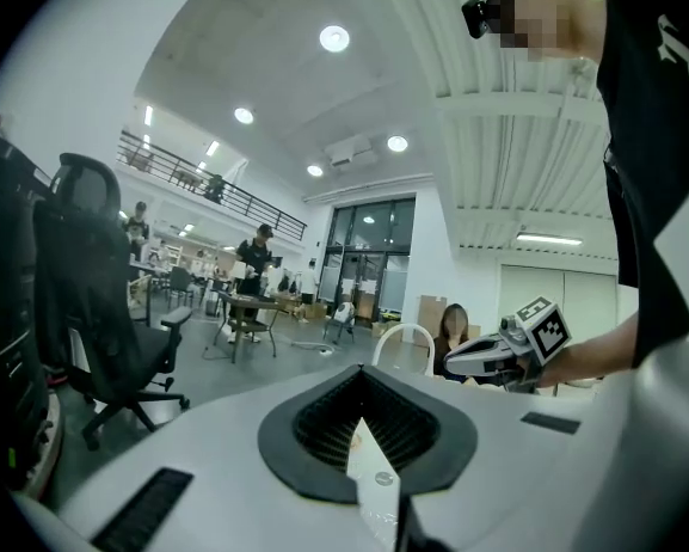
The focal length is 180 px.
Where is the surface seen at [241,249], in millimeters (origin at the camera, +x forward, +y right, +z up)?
(2290, -1402, 366)

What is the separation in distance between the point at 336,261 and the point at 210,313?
435.4cm

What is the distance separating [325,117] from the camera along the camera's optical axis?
393.7 cm

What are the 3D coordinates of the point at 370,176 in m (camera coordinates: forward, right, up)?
(5.694, 0.868, 3.436)

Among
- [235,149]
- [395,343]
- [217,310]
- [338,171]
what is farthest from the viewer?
[338,171]

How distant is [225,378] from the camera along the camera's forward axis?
1282mm

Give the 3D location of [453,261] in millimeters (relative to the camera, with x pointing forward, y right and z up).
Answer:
(4138, 2765, 388)

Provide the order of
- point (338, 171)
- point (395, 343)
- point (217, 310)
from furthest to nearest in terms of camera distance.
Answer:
point (338, 171) > point (395, 343) > point (217, 310)

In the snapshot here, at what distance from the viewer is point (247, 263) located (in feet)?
7.446

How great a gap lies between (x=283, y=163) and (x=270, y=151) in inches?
25.09

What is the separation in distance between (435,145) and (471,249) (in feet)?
11.680

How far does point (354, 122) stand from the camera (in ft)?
12.870

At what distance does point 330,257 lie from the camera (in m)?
6.754

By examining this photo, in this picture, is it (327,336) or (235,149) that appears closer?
(327,336)

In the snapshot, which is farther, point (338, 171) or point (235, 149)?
point (338, 171)

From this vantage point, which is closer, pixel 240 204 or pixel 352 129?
pixel 352 129

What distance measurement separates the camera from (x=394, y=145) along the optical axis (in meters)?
3.970

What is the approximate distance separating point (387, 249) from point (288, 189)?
4545 mm

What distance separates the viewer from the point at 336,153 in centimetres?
487.7

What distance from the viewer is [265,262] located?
2.421m

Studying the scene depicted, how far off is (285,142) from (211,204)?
3.029 metres

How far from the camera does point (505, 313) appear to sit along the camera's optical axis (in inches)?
128.09

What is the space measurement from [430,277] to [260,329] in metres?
4.052
